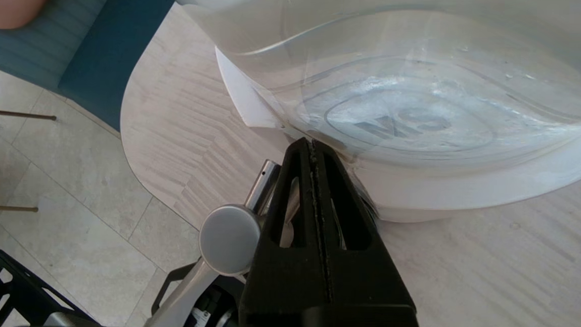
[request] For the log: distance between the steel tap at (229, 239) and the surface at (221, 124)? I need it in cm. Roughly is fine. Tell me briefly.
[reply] The steel tap at (229, 239) and the surface at (221, 124) sit about 32 cm from each other.
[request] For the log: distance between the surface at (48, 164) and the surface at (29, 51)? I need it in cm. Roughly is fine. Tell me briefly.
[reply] The surface at (48, 164) and the surface at (29, 51) sit about 88 cm from each other.
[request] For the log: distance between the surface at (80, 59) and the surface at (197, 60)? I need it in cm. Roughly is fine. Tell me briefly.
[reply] The surface at (80, 59) and the surface at (197, 60) sit about 72 cm from each other.
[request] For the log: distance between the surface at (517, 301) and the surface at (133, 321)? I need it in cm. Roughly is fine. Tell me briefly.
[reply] The surface at (517, 301) and the surface at (133, 321) sit about 136 cm from each other.
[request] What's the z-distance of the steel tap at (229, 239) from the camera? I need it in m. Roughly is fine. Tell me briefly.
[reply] In camera coordinates, the steel tap at (229, 239) has a depth of 0.13 m.
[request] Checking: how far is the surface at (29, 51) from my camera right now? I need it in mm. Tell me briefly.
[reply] The camera is separated from the surface at (29, 51) by 859 mm.
